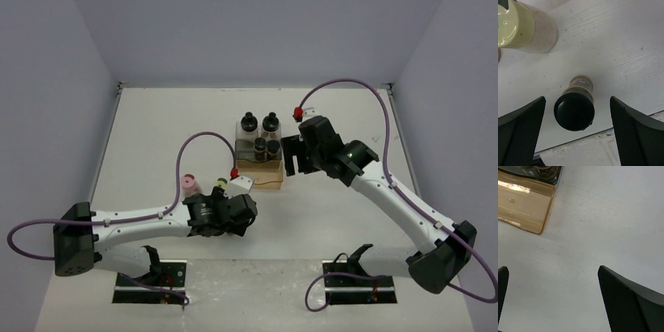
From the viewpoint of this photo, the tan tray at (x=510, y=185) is 13.2 inches away.
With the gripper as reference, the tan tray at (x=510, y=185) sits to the left.
